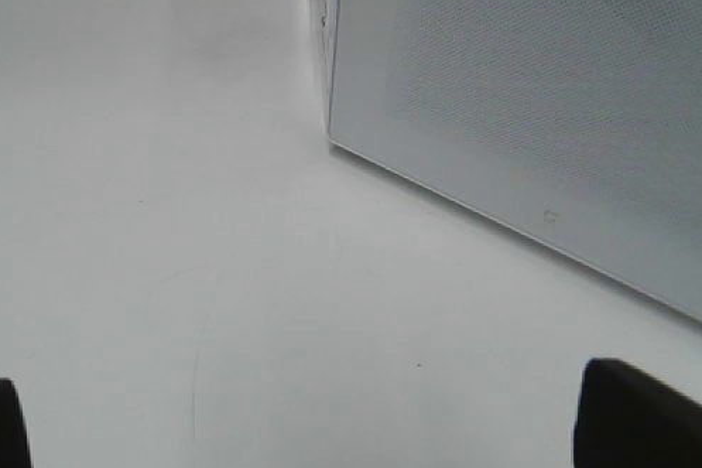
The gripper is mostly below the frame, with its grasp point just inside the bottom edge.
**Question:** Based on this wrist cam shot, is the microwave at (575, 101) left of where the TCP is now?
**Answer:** No

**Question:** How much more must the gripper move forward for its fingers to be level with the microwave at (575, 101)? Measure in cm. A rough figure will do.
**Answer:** 29 centimeters.

